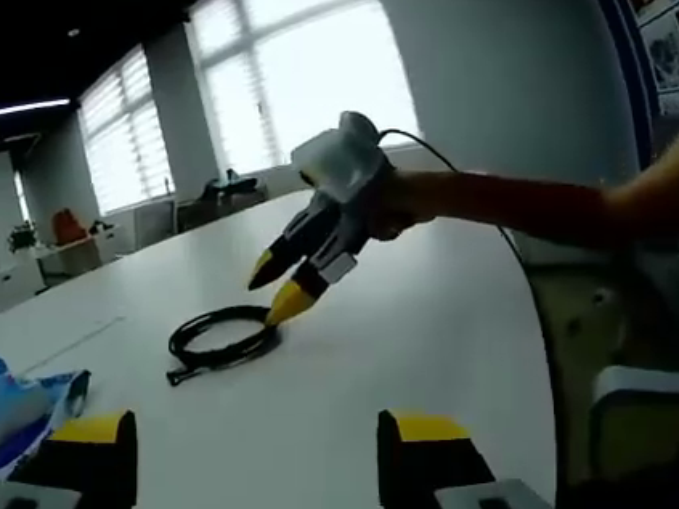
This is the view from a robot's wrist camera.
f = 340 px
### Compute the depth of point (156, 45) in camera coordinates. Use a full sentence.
In camera coordinates, point (156, 45) has a depth of 2.75 meters.

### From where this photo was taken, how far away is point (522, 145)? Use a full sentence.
The depth of point (522, 145) is 1.85 meters.

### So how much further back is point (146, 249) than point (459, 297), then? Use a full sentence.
Point (146, 249) sits deeper in the scene than point (459, 297), by 0.70 meters.

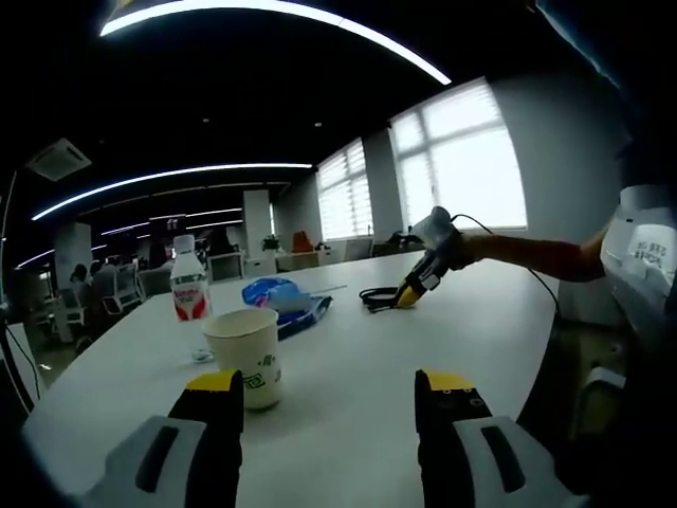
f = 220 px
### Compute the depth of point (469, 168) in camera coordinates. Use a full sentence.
In camera coordinates, point (469, 168) has a depth of 2.04 meters.

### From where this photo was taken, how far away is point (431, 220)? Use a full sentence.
The depth of point (431, 220) is 0.38 meters.

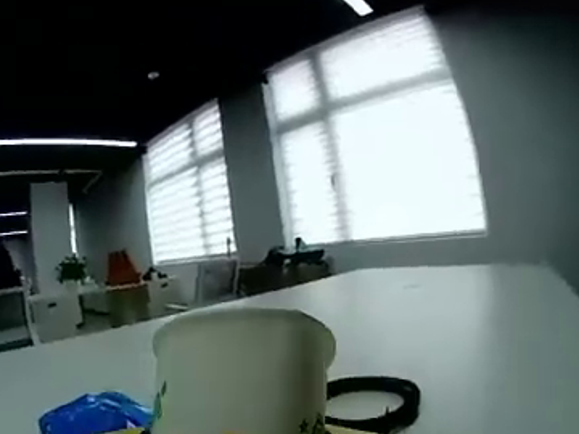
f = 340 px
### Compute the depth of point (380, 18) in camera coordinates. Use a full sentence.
In camera coordinates, point (380, 18) has a depth of 2.70 meters.

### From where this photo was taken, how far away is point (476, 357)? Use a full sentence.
The depth of point (476, 357) is 0.43 meters.

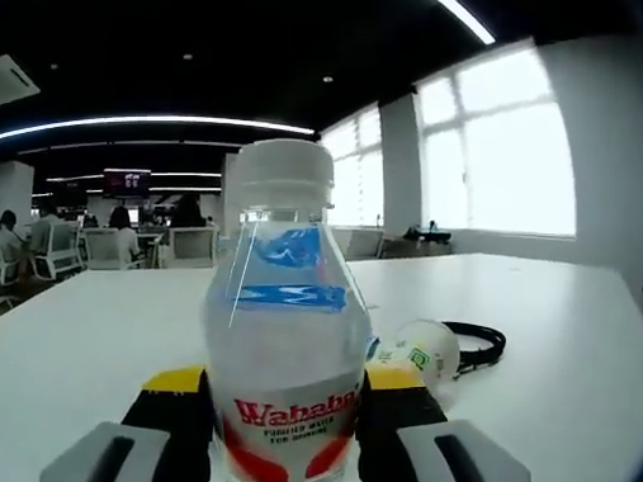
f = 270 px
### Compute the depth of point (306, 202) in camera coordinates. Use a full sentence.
In camera coordinates, point (306, 202) has a depth of 0.09 meters.

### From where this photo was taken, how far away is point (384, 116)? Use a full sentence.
The depth of point (384, 116) is 3.85 meters.

